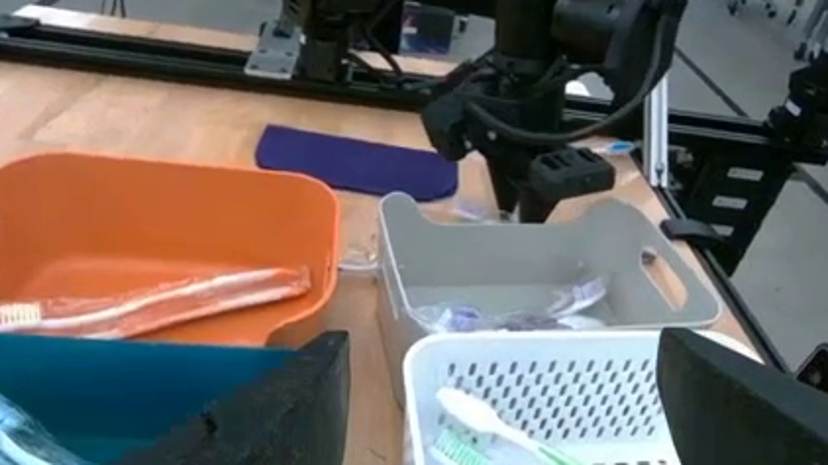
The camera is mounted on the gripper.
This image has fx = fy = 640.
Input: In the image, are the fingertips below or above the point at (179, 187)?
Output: below
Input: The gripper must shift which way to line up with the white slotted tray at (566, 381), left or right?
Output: right
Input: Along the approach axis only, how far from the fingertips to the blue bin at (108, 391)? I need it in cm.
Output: 16.6 cm
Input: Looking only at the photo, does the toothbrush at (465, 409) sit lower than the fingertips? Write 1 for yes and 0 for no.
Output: 1
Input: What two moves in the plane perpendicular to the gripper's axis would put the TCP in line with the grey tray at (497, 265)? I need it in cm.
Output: 2.9 cm right; 12.4 cm down
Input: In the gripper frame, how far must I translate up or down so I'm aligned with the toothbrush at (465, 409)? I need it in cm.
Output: 12.5 cm down
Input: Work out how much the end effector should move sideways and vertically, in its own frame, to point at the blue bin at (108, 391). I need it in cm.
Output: 17.3 cm left; 11.8 cm down
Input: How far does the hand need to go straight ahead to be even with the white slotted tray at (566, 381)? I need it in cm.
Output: 18.5 cm
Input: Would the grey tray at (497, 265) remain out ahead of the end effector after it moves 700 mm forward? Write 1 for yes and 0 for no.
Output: 0
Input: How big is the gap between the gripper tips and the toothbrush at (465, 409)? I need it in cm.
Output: 20.5 cm
